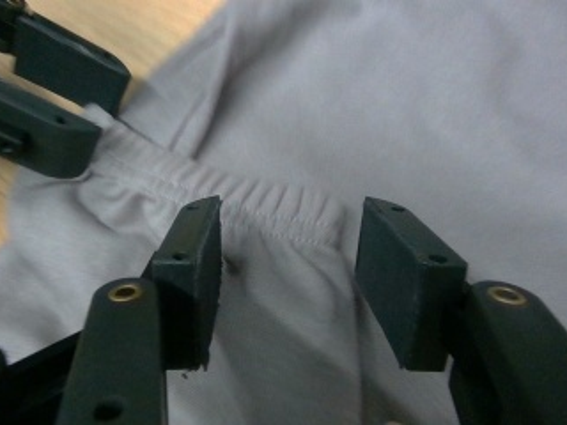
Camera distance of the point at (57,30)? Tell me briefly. The point at (57,30) has a depth from the camera of 13.3 centimetres.
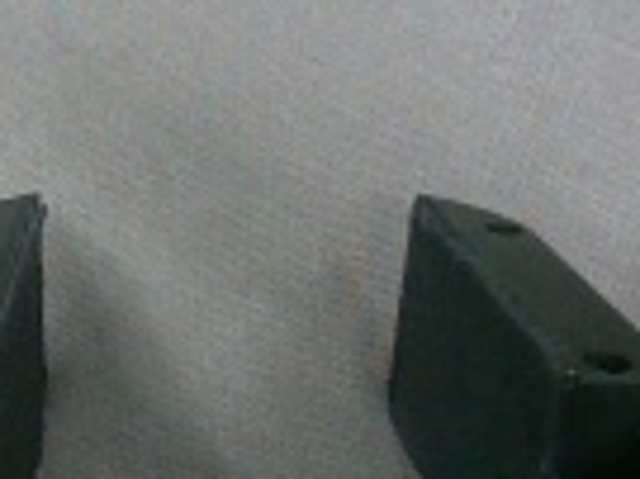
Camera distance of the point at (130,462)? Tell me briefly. The point at (130,462) has a depth from the camera of 9.6 centimetres.
